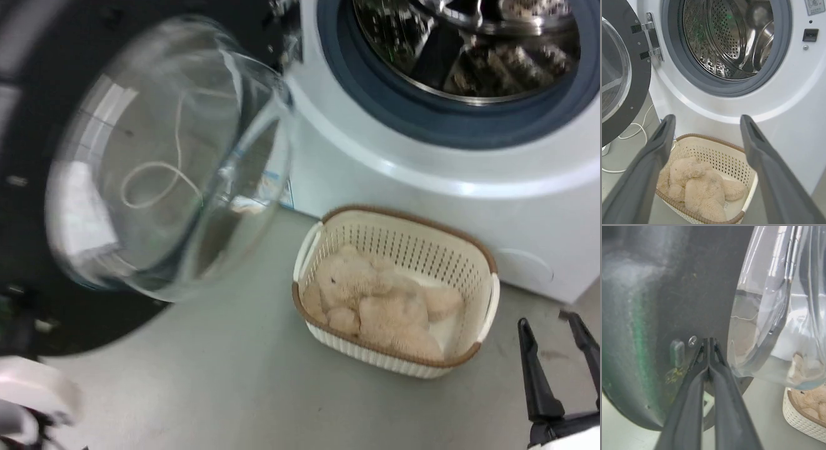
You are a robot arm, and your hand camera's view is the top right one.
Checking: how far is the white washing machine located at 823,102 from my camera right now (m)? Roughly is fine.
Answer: It's 0.33m away.
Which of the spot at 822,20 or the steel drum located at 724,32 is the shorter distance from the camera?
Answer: The spot at 822,20 is nearer the lens.
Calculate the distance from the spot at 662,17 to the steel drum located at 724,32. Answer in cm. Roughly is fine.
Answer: I get 34cm.
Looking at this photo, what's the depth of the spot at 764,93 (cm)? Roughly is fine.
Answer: Maybe 40cm.
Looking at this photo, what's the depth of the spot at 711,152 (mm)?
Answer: I'd estimate 588mm.
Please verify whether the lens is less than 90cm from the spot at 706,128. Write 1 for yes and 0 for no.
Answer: 1
